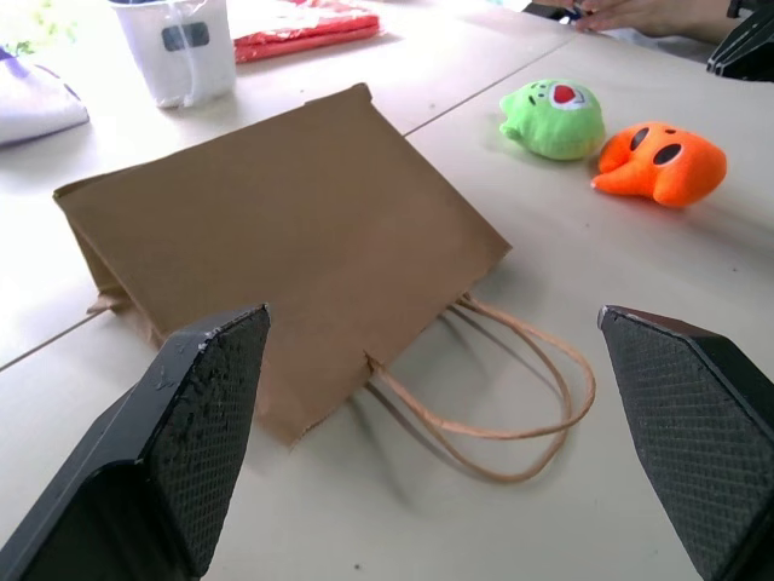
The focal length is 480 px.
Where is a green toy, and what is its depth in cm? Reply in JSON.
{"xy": [554, 115], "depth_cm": 40.2}
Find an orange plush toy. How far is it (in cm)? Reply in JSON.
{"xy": [659, 162], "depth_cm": 36.5}
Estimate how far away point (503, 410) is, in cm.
24.7
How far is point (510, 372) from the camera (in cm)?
26.4
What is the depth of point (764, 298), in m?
0.319
